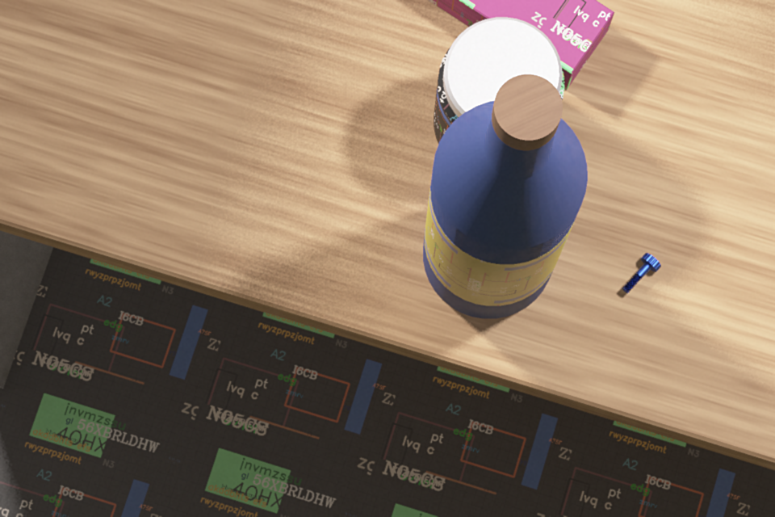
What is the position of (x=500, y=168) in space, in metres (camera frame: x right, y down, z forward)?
(0.052, -0.041, 0.943)

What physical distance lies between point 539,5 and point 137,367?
1.00 meters

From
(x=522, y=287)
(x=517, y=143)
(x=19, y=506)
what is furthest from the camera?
(x=19, y=506)

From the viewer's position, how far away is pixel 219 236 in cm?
118.6

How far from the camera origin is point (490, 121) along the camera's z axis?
924 millimetres

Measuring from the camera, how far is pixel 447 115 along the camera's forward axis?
111.8cm

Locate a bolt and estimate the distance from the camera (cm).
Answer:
[643,271], 117.5 cm

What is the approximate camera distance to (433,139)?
3.935 feet

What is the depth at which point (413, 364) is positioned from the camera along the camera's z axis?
2086 millimetres

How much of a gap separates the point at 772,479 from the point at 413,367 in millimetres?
378

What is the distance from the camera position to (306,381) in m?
2.08

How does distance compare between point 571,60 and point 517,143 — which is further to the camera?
point 571,60

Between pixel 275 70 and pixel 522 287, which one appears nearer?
pixel 522 287

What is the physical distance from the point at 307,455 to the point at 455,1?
952 millimetres

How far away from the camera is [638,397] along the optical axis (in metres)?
1.17

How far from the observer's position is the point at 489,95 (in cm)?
110.0

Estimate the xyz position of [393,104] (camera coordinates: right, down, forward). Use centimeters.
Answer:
(0.4, -9.0, 120.4)

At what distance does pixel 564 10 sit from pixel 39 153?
31.6 centimetres
